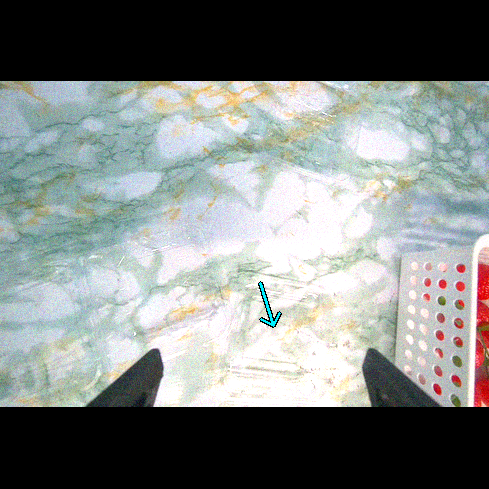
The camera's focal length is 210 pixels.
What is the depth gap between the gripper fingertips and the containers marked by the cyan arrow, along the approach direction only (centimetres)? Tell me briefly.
Around 9.6 cm forward.

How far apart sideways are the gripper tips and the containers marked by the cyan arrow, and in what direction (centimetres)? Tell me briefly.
1.5 cm right, more or less.

